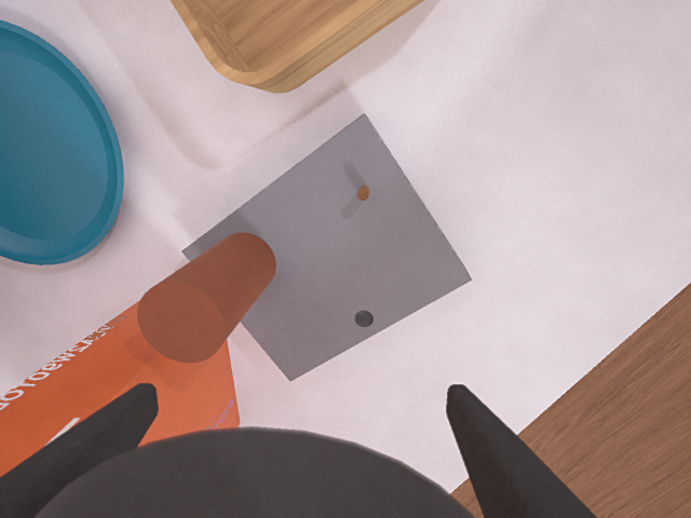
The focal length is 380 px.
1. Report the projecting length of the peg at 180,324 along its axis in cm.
About 6.9 centimetres.
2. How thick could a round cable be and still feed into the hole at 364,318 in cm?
About 1.0 centimetres.
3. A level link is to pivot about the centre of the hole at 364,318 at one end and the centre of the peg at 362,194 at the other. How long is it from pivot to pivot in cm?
About 7.0 centimetres.
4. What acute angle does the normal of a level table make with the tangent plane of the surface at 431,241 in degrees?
About 90 deg.
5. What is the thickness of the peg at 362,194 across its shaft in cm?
About 0.5 centimetres.
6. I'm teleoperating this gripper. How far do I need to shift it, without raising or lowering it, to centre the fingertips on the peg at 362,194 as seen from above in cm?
About 4.6 centimetres.
